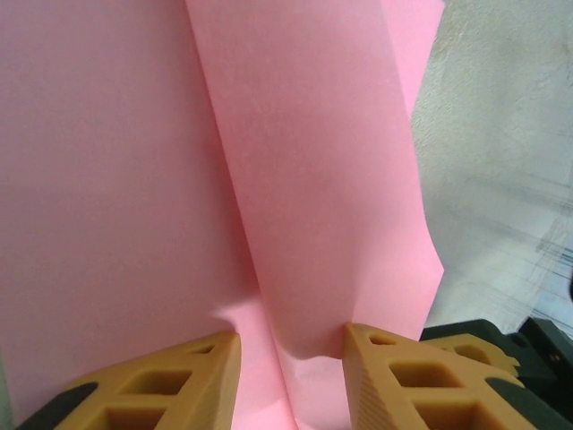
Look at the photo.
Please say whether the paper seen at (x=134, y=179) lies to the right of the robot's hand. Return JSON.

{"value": false}

